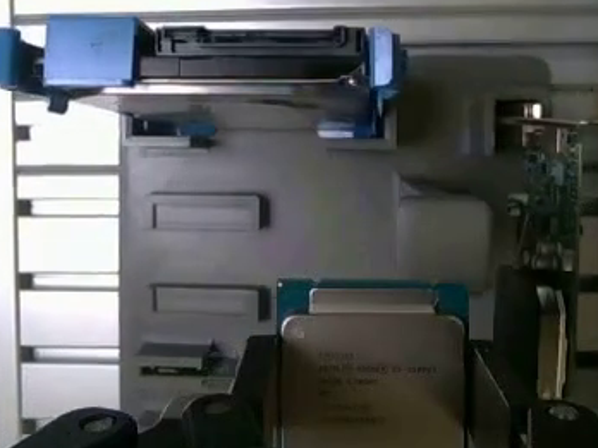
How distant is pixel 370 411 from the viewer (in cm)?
14.2

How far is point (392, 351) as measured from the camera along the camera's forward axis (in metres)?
0.14

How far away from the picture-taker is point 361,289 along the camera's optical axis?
14.8 centimetres

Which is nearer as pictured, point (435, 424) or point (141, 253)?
point (435, 424)

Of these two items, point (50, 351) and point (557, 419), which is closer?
point (557, 419)

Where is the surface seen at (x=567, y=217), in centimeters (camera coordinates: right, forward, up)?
(10.6, 26.4, 0.3)

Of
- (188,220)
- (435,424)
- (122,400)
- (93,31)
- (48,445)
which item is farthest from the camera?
(122,400)

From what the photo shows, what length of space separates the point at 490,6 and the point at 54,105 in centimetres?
22.1

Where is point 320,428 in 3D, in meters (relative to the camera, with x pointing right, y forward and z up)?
(0.005, 0.143, -0.042)

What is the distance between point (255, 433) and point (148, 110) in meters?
0.19

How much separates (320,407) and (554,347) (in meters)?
0.16

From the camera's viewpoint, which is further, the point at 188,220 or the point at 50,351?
the point at 50,351

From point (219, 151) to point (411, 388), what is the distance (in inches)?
8.83

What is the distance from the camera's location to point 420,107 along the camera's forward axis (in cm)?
33.3

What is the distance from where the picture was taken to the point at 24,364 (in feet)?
1.23

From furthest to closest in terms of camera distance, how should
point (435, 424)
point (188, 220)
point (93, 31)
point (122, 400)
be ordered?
point (122, 400), point (188, 220), point (93, 31), point (435, 424)

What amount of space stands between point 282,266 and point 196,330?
2.17 inches

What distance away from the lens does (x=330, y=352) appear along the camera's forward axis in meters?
0.14

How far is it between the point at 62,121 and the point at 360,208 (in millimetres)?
164

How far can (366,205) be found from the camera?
1.118ft

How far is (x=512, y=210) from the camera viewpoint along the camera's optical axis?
303mm

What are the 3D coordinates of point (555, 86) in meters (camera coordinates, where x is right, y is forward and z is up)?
(0.130, 0.335, 0.070)

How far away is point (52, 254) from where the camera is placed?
36.7 cm
